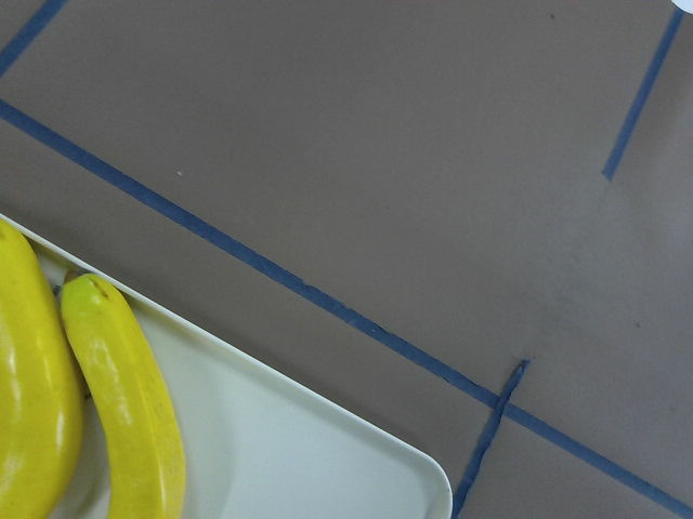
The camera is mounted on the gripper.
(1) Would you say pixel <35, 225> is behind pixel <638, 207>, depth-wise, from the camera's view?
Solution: Nope.
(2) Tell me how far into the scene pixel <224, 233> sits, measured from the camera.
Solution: 331 mm.
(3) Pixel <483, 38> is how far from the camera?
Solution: 400 mm.
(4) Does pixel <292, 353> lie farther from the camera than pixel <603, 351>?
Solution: Nope.
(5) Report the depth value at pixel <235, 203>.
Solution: 336 mm.
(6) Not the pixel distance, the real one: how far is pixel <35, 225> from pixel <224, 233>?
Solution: 113 mm.
